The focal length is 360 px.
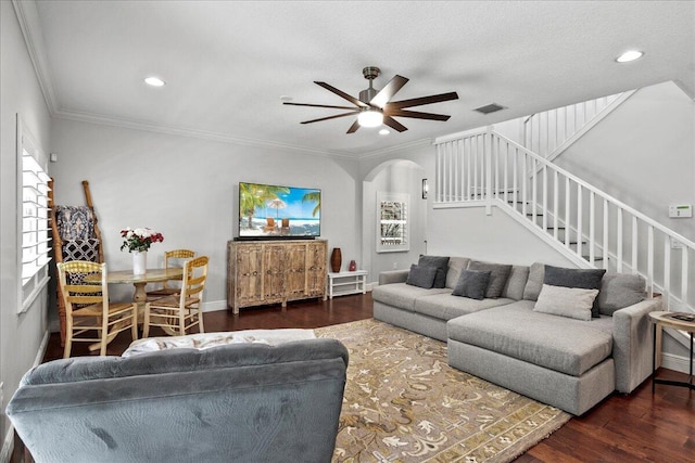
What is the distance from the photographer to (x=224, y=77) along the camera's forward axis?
132 inches

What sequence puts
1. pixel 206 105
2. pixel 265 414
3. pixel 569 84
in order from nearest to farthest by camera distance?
pixel 265 414 → pixel 569 84 → pixel 206 105

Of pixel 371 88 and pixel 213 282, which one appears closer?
pixel 371 88

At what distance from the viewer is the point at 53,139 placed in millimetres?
4352

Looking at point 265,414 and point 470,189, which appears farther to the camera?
point 470,189

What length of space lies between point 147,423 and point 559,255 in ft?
14.1

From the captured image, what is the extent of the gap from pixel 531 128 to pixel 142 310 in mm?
5681

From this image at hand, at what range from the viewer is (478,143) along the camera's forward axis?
5.01 meters

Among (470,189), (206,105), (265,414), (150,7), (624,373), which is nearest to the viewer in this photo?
(265,414)

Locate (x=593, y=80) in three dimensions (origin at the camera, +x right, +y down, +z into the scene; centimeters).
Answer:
(232, -143, 339)

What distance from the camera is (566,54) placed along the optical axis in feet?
9.47

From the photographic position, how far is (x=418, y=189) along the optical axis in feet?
26.5

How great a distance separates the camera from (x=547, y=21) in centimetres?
242

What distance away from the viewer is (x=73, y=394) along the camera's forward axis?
1.01 meters

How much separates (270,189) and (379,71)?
3174 mm

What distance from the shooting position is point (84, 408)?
1.00 meters

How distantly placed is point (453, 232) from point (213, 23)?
4038 millimetres

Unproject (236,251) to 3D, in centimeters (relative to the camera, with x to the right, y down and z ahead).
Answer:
(-163, 29, 526)

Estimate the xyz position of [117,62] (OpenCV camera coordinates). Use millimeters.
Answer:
(-1963, -1448, 3062)

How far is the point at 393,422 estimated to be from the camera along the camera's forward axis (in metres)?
2.42

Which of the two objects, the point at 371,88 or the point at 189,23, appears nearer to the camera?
the point at 189,23

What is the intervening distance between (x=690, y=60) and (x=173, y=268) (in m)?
5.67

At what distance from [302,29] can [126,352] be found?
2.28m
